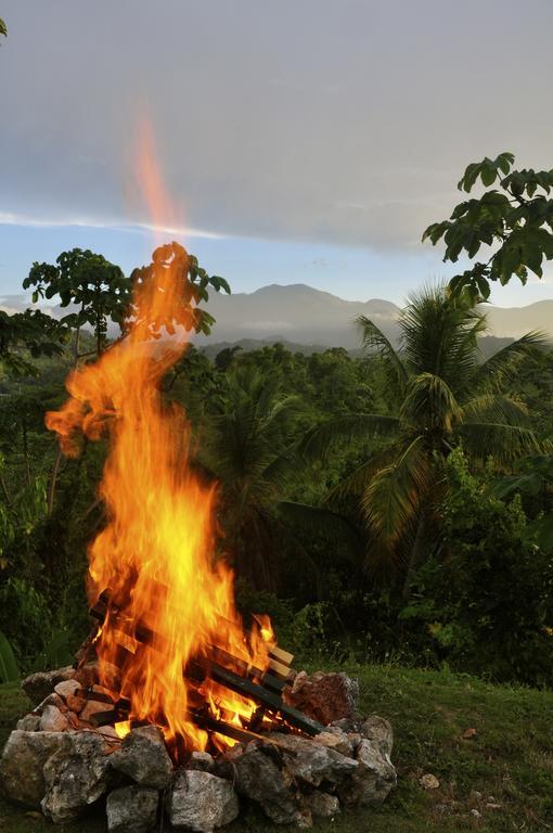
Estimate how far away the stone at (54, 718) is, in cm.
518.0
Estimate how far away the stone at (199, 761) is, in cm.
472.3
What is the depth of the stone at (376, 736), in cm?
544.5
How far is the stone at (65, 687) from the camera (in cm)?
569.1
